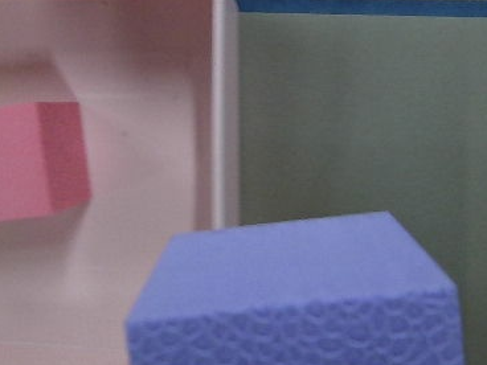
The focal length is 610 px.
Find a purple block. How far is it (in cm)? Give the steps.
Location: (312, 319)
Endpoints: (129, 317), (459, 317)
Size in the image = 459 - 129 = 330 px
True size ≈ 5.7 cm
Depth = focal length · true size / size in the image = 610 · 5.7 / 330 = 10.5 cm
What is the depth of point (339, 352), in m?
0.105
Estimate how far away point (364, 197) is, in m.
0.365
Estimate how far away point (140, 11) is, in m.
0.382
